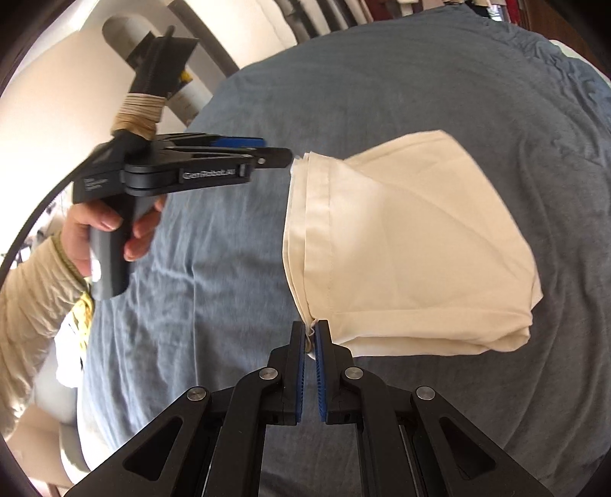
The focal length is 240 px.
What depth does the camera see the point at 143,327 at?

33.7 cm.

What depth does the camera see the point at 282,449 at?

16.2 cm.

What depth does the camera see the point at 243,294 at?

26.6 cm.

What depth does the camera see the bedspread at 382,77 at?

36.8 cm.

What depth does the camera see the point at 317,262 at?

15.2 cm.

